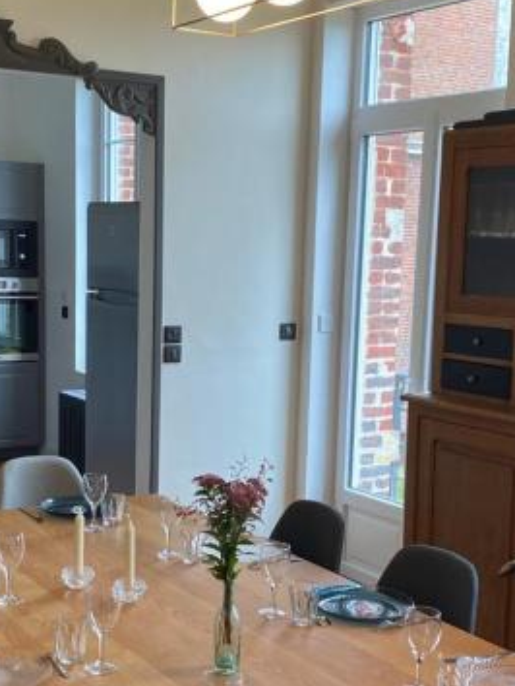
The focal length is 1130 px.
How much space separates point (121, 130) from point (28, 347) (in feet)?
5.68

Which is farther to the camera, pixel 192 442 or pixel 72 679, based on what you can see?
pixel 192 442

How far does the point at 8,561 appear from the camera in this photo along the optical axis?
2751mm

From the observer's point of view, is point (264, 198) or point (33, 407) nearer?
point (264, 198)

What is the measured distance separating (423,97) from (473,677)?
336 cm

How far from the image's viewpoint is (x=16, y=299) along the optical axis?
8107mm

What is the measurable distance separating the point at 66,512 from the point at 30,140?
17.4 feet

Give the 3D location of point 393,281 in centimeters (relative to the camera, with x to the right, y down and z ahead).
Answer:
(64, -28, 542)

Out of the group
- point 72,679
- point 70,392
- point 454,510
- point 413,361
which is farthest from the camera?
point 70,392

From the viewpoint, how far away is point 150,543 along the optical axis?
3.30 metres

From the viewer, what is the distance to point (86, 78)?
495cm

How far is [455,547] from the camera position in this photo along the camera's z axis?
13.3 feet

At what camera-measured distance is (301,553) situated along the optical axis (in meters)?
3.57

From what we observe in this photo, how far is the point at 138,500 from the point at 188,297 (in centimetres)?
171

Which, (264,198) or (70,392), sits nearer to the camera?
(264,198)

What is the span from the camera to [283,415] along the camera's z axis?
572 cm

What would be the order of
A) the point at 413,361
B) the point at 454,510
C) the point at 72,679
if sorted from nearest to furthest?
the point at 72,679 < the point at 454,510 < the point at 413,361

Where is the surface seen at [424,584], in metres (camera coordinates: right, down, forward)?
(0.46, 0.66, 3.07)

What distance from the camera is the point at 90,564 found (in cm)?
303

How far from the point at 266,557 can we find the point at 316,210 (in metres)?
2.78

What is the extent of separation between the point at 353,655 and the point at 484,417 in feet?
5.31

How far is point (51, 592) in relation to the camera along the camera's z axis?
281 cm

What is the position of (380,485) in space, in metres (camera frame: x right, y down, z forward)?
(0.60, 0.70, 5.58)
